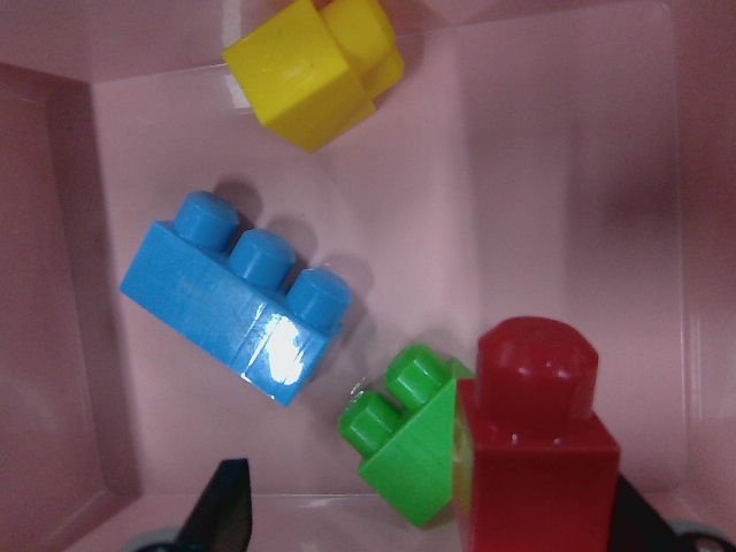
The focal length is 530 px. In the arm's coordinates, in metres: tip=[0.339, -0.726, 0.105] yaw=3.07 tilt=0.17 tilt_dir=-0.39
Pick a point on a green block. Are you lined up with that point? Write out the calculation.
Green block: pixel (403, 443)
Spot straight below the gripper: (425, 400)
Error right in the picture ≈ -0.011 m
Error up in the picture ≈ -0.019 m
Picture right, in the arm's axes = (cos(yaw), sin(yaw)) = (cos(3.07), sin(3.07)) = (-0.997, 0.072)
Picture up, in the arm's axes = (-sin(yaw), cos(yaw)) = (-0.072, -0.997)
Move = error right × picture right + error up × picture up = -0.011 × (-0.997, 0.072) + (-0.019) × (-0.072, -0.997) = (0.012, 0.018) m
Goal = tip + move = (0.339, -0.726) + (0.012, 0.018) = (0.351, -0.708) m
Length of the move = √(0.012² + 0.018²) = 0.022 m
Lined up (within 0.02 m)? 0.022 ≥ 0.02, so no
